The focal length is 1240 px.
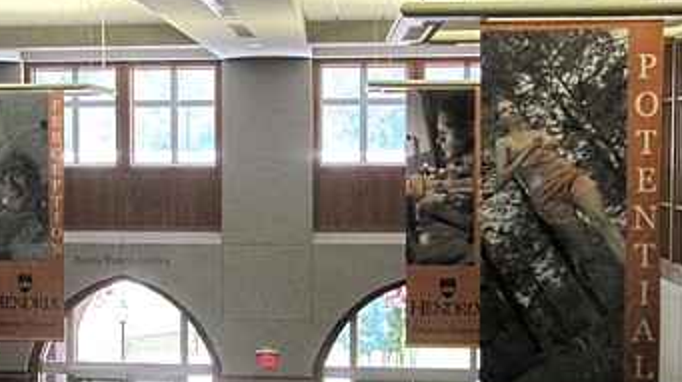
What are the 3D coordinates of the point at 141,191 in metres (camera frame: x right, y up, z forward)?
(-2.94, 0.00, 18.01)

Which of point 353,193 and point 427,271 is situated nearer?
point 427,271

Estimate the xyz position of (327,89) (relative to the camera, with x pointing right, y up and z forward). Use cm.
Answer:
(-21, 148, 1806)

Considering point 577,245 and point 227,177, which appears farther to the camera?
point 227,177

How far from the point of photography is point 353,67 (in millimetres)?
17996

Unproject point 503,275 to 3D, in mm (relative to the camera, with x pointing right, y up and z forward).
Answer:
(788, -415, 6223)

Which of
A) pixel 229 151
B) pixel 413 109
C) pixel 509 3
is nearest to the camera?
pixel 509 3

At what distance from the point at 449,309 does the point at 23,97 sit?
4.93m

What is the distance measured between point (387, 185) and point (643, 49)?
38.5ft

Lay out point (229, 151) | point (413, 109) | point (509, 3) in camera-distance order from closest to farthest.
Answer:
1. point (509, 3)
2. point (413, 109)
3. point (229, 151)

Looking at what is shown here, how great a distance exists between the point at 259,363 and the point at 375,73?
4509 mm

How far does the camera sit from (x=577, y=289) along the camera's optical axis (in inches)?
248

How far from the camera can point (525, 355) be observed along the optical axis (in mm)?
6309

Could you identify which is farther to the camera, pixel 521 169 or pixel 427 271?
pixel 427 271

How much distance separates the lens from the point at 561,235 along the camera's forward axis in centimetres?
626

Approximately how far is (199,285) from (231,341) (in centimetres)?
93

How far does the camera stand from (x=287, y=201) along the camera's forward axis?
58.7 feet

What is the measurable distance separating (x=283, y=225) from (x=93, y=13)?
432 cm

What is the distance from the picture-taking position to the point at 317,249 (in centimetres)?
1779

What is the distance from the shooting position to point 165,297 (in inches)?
708

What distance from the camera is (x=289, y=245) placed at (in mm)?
17825

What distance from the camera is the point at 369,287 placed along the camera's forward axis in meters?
17.8

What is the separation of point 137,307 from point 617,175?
513 inches
